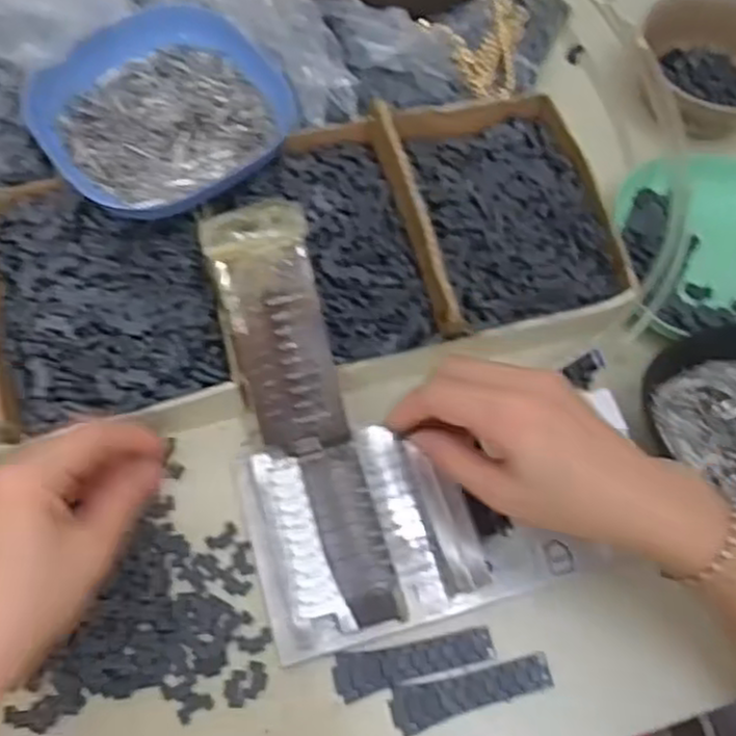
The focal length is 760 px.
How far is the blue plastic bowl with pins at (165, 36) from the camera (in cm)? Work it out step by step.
Endpoints: (63, 178), (258, 47)
Actual size ≈ 14.8 cm
Size in pixels = √((258 - 63)² + (178 - 47)²) = 235 px
Depth = focal length · actual size / size in pixels = 760 · 14.8 / 235 = 47.9 cm
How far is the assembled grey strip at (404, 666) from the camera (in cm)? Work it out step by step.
Endpoints: (333, 681), (492, 638)
Actual size ≈ 8.8 cm
Size in pixels = √((492 - 333)² + (681 - 638)²) = 165 px
Depth = focal length · actual size / size in pixels = 760 · 8.8 / 165 = 40.5 cm
